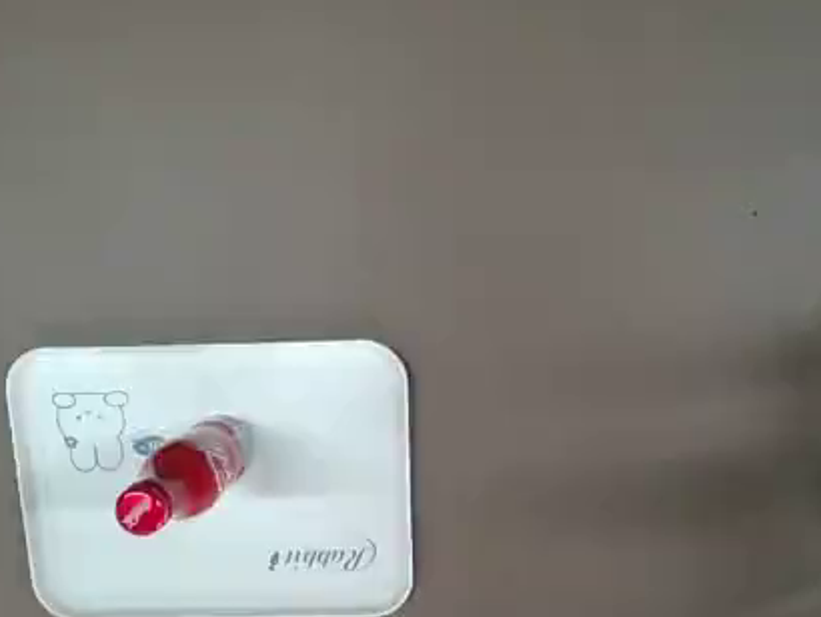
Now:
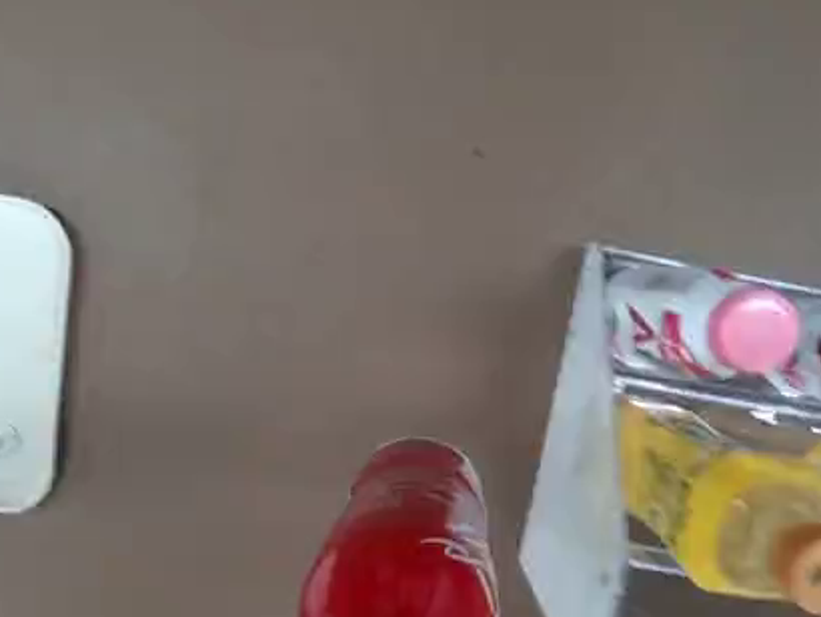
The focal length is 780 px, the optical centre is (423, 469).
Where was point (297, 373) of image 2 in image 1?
[616, 444]
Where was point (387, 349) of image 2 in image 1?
[695, 406]
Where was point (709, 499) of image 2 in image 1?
out of view
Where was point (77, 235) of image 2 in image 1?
[407, 364]
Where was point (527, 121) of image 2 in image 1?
[797, 175]
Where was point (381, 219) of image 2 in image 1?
[675, 291]
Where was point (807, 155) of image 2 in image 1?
out of view
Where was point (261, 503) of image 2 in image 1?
[597, 567]
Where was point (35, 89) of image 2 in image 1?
[353, 241]
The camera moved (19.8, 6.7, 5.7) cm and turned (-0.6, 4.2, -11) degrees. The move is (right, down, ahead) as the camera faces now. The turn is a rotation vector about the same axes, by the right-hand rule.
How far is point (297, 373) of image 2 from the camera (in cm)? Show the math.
Same point in image 1: (616, 444)
Lens distortion: small
Without the rotation = (616, 444) rotated by (0.6, -4.2, 11) degrees = (559, 468)
Parallax in x = 559 - 297 = 262 px
Pixels from centre = 559 - 423 = 136 px
Depth = (focal length * move right - pixels from centre * move ahead) / parallax = (780 * 19.8 - 136 * 5.7) / 262 = (15444 - 775.2) / 262 = 14668.8 / 262 = 56.0 cm
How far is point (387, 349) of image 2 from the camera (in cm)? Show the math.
Same point in image 1: (695, 406)
Lens distortion: small
Without the rotation = (695, 406) rotated by (0.6, -4.2, 11) degrees = (640, 446)
Parallax in x = 640 - 387 = 253 px
Pixels from centre = 640 - 423 = 217 px
Depth = (focal length * move right - pixels from centre * move ahead) / parallax = (780 * 19.8 - 217 * 5.7) / 253 = (15444 - 1236.9) / 253 = 14207.1 / 253 = 56.2 cm
